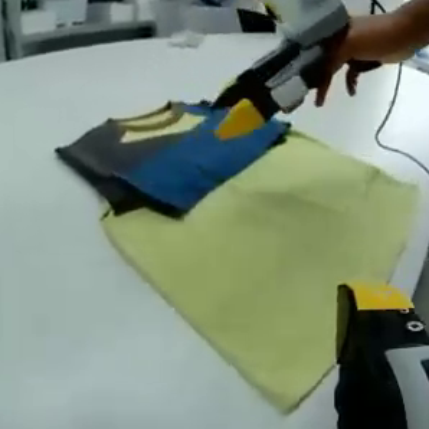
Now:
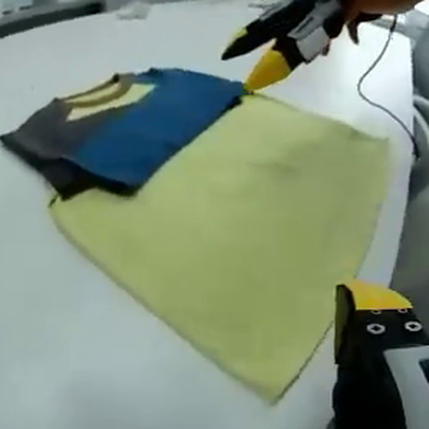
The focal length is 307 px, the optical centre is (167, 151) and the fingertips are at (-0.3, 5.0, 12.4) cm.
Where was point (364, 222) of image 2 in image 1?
[387, 259]
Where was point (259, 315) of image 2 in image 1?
[284, 334]
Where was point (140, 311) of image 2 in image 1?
[180, 325]
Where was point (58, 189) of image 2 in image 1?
[111, 204]
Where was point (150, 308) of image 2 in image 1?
[190, 323]
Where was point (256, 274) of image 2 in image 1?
[286, 298]
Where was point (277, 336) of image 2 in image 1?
[298, 353]
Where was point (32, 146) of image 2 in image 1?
[87, 161]
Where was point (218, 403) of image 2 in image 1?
[237, 408]
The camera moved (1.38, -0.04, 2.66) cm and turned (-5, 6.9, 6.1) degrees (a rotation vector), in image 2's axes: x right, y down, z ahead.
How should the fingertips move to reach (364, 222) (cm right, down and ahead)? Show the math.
In image 1: (387, 259)
Lens distortion: too large to triangulate
Depth ~ 24.1 cm
Right of the camera ~ 18.7 cm
Down from the camera ~ 6.7 cm
Offset = (right, down, depth) - fingertips = (18.7, 6.7, 24.1) - (-0.3, 5.0, 12.4) = (19.0, 1.7, 11.7) cm
If I closed now, would that point be between the fingertips? no
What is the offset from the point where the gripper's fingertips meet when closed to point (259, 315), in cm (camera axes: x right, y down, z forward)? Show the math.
In image 1: (284, 334)
Lens distortion: too large to triangulate
Depth ~ 17.8 cm
Right of the camera ~ 6.2 cm
Down from the camera ~ 11.0 cm
Offset = (right, down, depth) - fingertips = (6.2, 11.0, 17.8) - (-0.3, 5.0, 12.4) = (6.5, 6.0, 5.4) cm
If I closed now, would that point be between the fingertips? no
